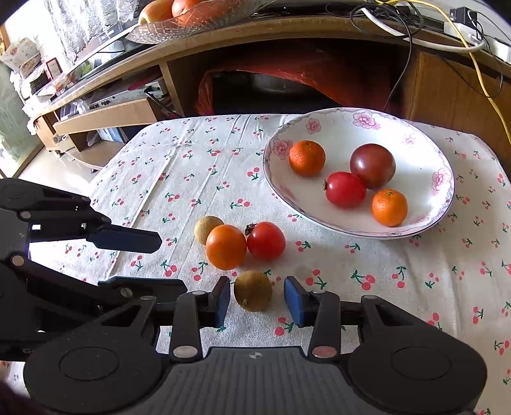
Would the red tomato make it through a 1.2 centimeters-wide passage? Reply YES or NO.
Answer: NO
Please compute the straight-line distance between the red tomato at (x=266, y=240) and the white flowered bowl at (x=425, y=153).
Answer: Looks like 18.4 centimeters.
